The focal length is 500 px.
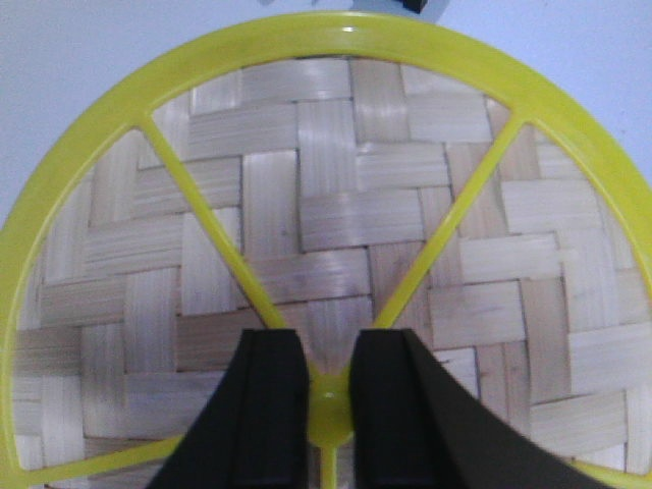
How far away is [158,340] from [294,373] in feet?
0.187

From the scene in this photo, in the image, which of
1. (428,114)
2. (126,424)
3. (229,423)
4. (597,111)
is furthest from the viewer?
(597,111)

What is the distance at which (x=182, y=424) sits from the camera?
13.2cm

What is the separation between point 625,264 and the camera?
15.0 cm

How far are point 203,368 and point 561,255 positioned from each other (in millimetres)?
106

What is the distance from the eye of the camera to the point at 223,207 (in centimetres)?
14.6

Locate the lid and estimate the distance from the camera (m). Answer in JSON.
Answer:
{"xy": [327, 204], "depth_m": 0.144}

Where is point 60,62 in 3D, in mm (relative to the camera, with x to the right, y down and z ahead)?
(-219, -142, 423)

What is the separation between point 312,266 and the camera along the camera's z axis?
5.53 inches

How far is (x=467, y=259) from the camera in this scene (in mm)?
144

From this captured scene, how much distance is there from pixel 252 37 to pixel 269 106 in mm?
22

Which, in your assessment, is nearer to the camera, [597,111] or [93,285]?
[93,285]

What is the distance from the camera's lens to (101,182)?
15.1 cm

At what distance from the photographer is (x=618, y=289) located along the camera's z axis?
147mm

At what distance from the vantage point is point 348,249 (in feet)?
0.464

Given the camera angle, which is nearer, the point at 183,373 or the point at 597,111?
the point at 183,373

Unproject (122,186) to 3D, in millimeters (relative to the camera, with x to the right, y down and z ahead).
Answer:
(-60, -14, 150)
